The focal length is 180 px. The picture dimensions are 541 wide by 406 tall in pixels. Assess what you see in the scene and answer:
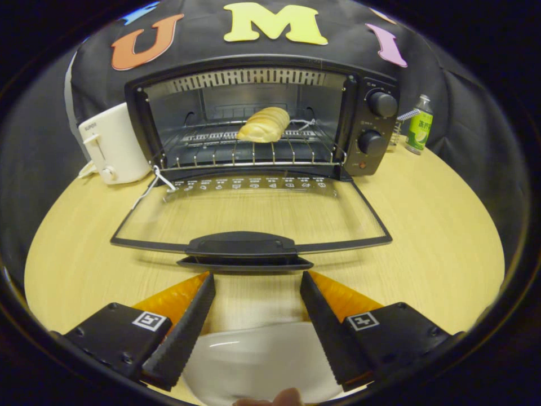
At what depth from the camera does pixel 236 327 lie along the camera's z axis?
10.8 cm

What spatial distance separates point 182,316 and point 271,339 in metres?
0.075

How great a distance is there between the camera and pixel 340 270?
0.493 feet

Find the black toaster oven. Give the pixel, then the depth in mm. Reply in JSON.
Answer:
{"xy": [370, 121], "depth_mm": 177}

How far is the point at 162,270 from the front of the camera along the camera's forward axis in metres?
0.143

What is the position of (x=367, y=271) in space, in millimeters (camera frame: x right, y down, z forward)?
(97, 76, 147)

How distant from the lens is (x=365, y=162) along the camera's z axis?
0.225 m

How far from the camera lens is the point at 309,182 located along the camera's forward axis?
0.826 ft

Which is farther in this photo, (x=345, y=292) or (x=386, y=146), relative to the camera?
(x=386, y=146)

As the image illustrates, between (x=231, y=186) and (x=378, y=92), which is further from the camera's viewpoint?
(x=231, y=186)

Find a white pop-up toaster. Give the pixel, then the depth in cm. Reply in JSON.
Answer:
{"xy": [112, 145], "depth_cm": 18.4}

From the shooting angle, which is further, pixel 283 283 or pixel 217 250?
pixel 283 283

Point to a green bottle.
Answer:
(420, 124)

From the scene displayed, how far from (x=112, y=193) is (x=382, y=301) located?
430 mm

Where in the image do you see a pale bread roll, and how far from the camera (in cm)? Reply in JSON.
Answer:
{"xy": [264, 124], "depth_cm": 19.9}

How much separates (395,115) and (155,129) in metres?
0.314

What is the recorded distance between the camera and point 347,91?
15.6 centimetres

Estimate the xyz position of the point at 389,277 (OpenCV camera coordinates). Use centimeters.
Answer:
(12.2, 8.5, 13.9)

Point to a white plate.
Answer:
(255,356)

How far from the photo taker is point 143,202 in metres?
0.218

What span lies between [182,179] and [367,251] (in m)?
0.258

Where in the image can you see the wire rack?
[243, 150]

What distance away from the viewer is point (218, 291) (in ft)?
0.440
